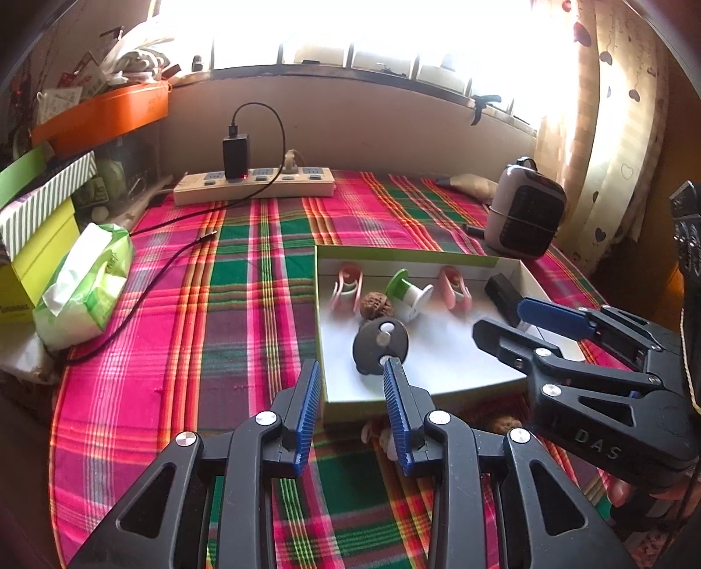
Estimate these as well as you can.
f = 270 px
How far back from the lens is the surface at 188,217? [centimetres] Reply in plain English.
The estimated depth of the surface at 188,217 from the camera is 31.8 cm.
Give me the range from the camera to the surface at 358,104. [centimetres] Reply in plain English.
Along the camera's viewing axis, the surface at 358,104 is 44.2 cm out.
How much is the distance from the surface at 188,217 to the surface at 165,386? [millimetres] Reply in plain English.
The distance of the surface at 188,217 from the surface at 165,386 is about 257 mm.
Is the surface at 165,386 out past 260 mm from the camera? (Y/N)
N
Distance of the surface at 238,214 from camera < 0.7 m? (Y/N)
Y
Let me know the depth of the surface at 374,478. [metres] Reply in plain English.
The estimated depth of the surface at 374,478 from the camera is 0.137 m.
